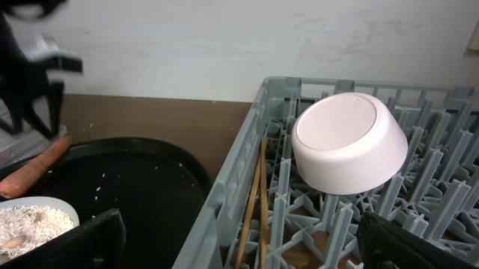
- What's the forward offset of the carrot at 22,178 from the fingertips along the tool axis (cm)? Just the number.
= 20.9
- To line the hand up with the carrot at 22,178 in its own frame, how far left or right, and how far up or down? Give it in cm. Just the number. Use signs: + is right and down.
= -30.5, 12.9
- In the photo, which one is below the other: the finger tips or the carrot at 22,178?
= the finger tips
